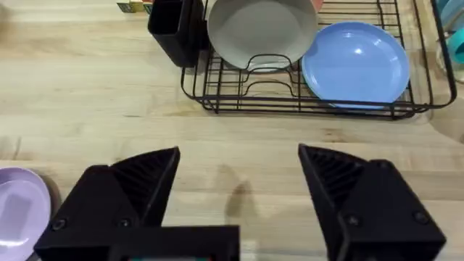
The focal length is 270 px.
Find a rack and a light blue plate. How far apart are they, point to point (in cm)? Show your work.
Rack: pixel (291, 109), depth ≈ 48.5 cm
Light blue plate: pixel (356, 65), depth ≈ 47.6 cm
Gap in the image plane ≈ 13.9 cm
Depth gap = 48.5 - 47.6 = 0.9 cm
Distance = √(gap in the image plane² + depth gap²) = √(13.9² + 0.9²) = 13.9 cm
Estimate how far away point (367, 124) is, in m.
0.464
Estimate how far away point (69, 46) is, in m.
0.573
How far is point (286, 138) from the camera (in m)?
0.467
